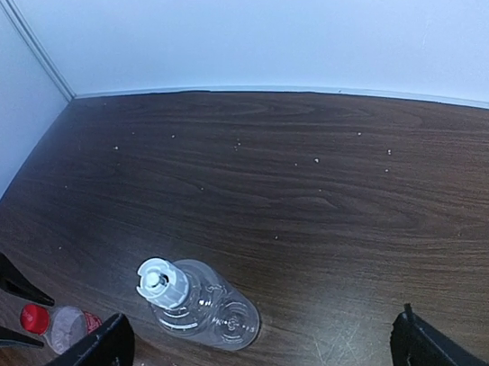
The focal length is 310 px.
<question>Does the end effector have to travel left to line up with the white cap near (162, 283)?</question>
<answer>yep</answer>
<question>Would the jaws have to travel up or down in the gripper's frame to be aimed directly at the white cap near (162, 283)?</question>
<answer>In the tool frame, the vertical direction toward the white cap near (162, 283) is down.</answer>
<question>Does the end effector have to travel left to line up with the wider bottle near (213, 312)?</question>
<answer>yep</answer>
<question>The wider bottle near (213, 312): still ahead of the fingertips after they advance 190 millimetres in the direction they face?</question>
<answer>nope</answer>
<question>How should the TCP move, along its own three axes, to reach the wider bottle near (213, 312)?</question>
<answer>Using the gripper's own axes, the move from the fingertips to the wider bottle near (213, 312) is 4 centimetres left, 10 centimetres down and 10 centimetres forward.</answer>
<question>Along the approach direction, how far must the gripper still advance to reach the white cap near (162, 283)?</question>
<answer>The axial distance from the jaws to the white cap near (162, 283) is 8 centimetres.</answer>
